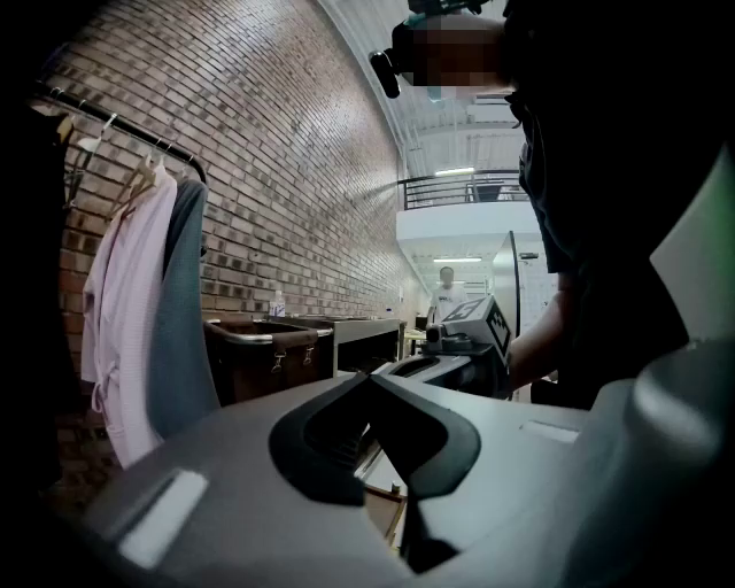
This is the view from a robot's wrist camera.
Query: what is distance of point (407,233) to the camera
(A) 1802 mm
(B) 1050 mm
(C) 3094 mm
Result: (C) 3094 mm
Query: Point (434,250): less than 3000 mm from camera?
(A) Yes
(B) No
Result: (B) No
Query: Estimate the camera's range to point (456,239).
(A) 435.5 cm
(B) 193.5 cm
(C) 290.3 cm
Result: (C) 290.3 cm
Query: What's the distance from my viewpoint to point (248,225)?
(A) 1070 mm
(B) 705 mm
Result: (B) 705 mm
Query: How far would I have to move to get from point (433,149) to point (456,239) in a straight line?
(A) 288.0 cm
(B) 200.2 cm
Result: (A) 288.0 cm
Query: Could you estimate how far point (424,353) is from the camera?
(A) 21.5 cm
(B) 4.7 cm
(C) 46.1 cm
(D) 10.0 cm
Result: (A) 21.5 cm
